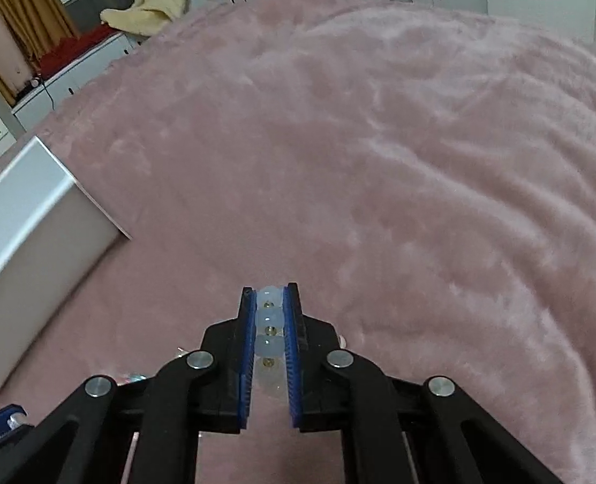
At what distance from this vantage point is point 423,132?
29.8 cm

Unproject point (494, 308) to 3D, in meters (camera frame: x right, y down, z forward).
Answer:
(0.128, 0.045, 0.184)

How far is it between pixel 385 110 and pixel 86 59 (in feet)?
5.226

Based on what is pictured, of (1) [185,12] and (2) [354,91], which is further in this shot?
(1) [185,12]

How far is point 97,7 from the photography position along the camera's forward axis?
145.6cm

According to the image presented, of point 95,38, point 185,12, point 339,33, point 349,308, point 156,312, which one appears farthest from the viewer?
point 185,12

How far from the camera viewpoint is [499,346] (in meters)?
0.168

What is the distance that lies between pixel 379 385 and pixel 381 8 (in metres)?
0.688

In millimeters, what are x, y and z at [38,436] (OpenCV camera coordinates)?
(-53, 44, 44)

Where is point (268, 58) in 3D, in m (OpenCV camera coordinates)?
(-0.043, -0.288, 0.458)

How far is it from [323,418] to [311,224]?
209 millimetres

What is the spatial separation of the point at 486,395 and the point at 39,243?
0.367 m

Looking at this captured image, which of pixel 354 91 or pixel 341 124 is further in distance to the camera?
pixel 354 91

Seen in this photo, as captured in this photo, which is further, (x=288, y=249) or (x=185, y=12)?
(x=185, y=12)

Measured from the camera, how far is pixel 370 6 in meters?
0.545

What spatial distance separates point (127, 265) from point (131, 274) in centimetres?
1.5

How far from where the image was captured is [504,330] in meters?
0.173

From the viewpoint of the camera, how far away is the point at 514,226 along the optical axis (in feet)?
0.688

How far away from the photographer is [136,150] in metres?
0.391

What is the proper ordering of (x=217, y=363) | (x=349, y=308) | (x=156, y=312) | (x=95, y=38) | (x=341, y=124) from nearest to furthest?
1. (x=217, y=363)
2. (x=349, y=308)
3. (x=156, y=312)
4. (x=341, y=124)
5. (x=95, y=38)

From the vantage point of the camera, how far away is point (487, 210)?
226mm

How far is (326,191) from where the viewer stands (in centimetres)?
28.6

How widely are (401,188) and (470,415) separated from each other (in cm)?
22.7
